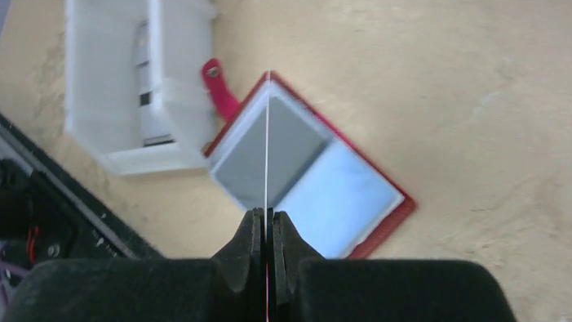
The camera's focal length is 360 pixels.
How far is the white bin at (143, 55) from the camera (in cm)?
32.8
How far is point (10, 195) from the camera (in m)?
0.426
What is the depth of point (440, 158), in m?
0.234
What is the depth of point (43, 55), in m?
0.496
